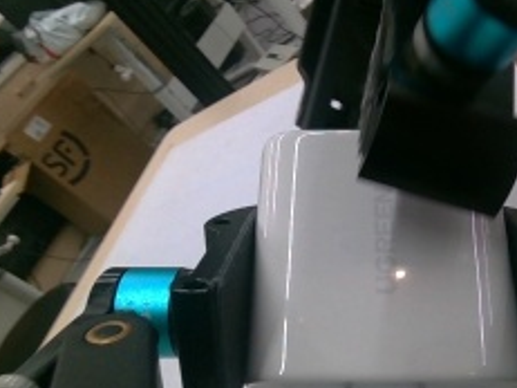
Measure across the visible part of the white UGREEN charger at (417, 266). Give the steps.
True size ≈ 4.8 cm
Edges: (256, 266), (509, 266)
Size in the image = 509 - 256 = 253 px
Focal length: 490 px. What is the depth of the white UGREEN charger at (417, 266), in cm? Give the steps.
Depth = focal length · true size / size in the image = 490 · 4.8 / 253 = 9.3 cm
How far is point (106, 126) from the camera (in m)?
2.42
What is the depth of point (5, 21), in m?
2.27
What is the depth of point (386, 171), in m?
0.10
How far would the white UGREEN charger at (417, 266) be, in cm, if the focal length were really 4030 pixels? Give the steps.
Depth = focal length · true size / size in the image = 4030 · 4.8 / 253 = 76.5 cm
